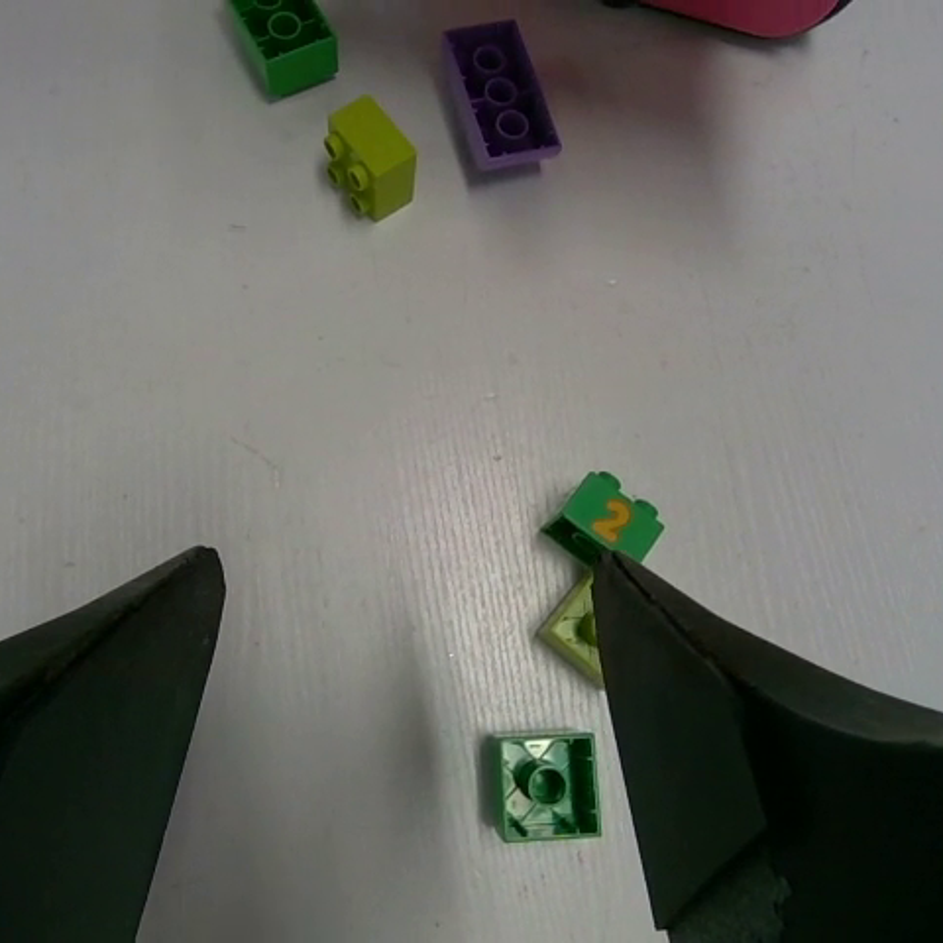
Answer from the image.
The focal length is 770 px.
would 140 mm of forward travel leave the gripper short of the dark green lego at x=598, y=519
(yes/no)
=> no
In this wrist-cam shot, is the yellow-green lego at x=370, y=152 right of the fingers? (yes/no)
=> no
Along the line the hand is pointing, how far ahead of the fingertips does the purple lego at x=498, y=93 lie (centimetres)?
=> 24.3 cm ahead.
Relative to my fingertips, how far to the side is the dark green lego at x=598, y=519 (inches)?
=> Estimate: 2.3 in to the right.
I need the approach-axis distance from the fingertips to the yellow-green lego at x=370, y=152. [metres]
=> 0.194 m more.
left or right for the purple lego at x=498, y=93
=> I'd say right.
